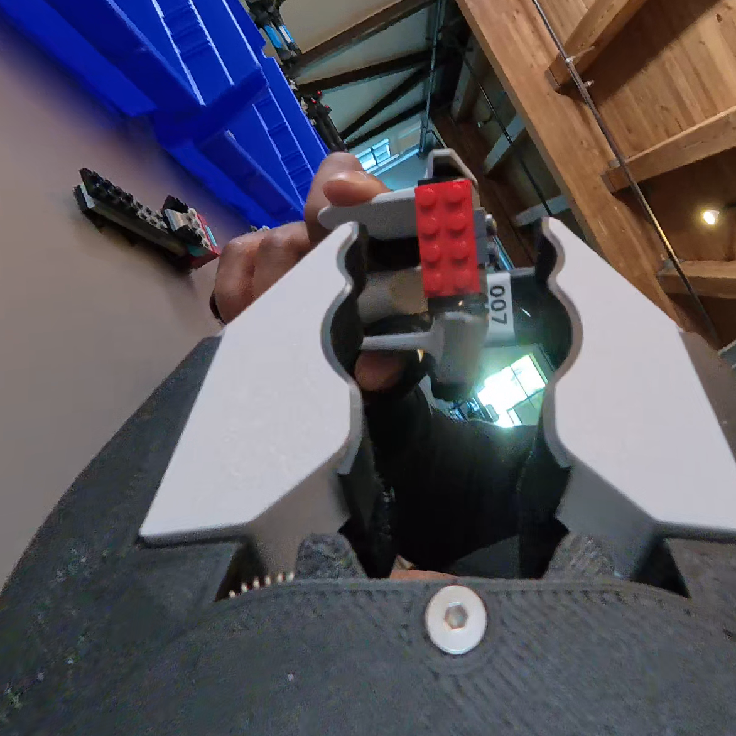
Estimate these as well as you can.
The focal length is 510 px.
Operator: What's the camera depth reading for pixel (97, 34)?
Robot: 30.6cm
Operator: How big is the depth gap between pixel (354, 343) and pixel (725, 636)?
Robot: 6.2cm
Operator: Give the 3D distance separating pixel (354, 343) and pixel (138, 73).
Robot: 33.0cm
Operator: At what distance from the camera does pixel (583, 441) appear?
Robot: 7.1cm
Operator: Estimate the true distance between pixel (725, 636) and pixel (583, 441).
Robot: 2.7cm
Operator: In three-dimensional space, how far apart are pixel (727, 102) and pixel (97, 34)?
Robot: 406.1cm
